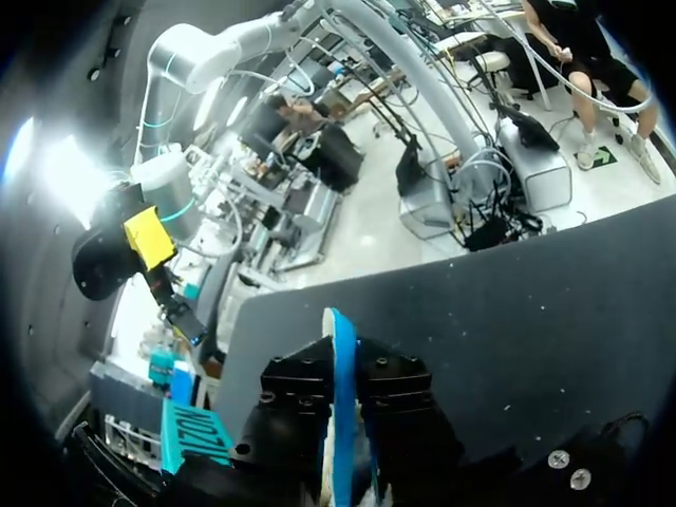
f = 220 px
distance from camera to pixel (499, 378) (m): 0.12
pixel (208, 190) depth value (m): 1.50
depth diff pixel (351, 87) - pixel (294, 156) (m): 1.33
pixel (254, 217) depth beyond pixel (276, 341) (m): 3.35
pixel (326, 264) camera depth (m): 1.80
